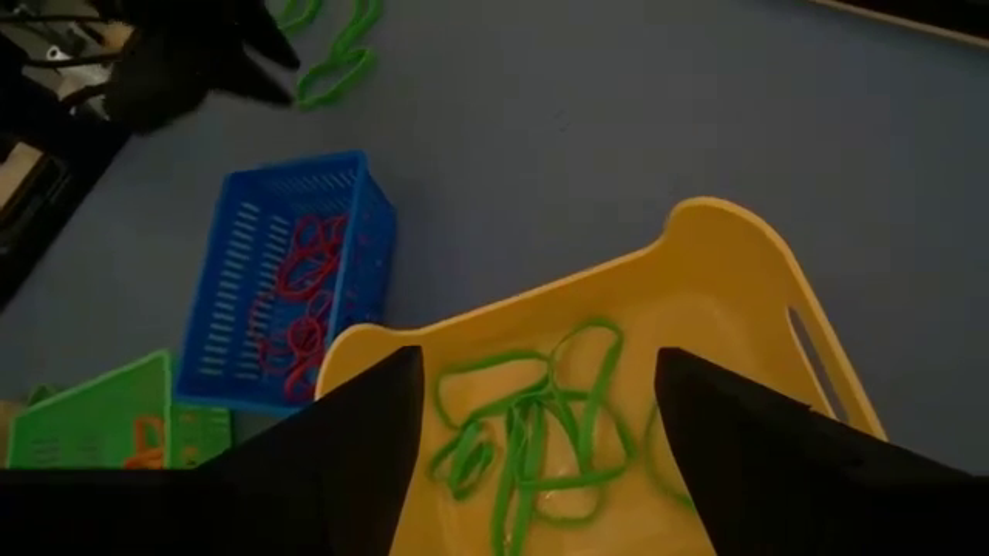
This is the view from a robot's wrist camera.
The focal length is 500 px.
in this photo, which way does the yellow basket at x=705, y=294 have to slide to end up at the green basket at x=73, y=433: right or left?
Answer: left
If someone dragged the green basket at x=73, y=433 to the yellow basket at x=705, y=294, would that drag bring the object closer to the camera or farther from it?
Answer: closer
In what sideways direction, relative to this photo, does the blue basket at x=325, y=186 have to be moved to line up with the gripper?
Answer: right
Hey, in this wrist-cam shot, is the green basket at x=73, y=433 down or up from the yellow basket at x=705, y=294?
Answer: down
